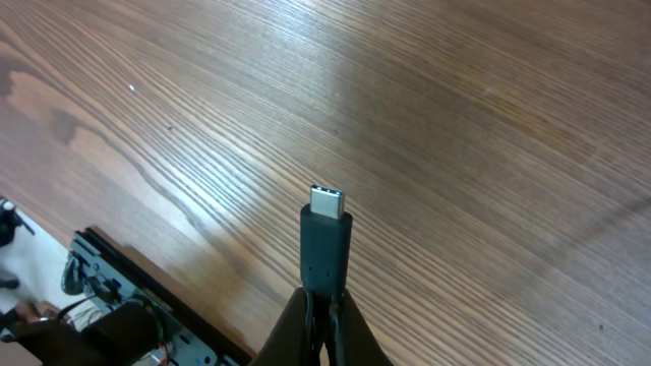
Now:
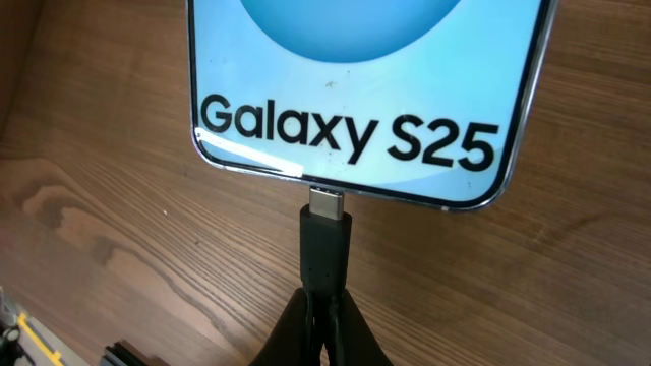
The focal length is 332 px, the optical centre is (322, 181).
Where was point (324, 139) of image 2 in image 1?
moved
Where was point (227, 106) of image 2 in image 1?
moved
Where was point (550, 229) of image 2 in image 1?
[610, 155]
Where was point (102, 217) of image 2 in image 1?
[58, 86]
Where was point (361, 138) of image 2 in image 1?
moved
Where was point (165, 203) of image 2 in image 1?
[131, 76]
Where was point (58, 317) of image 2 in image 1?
[24, 195]
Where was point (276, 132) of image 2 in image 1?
moved
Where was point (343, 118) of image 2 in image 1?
moved
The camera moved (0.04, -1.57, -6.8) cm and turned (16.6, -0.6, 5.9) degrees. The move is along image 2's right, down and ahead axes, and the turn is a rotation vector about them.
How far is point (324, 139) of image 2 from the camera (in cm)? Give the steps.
Same point in image 1: it moved, so can't triangulate
Depth by eye ≈ 6.8 cm
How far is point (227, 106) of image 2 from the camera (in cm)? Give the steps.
Same point in image 1: it moved, so can't triangulate
Depth by eye ≈ 7.3 cm
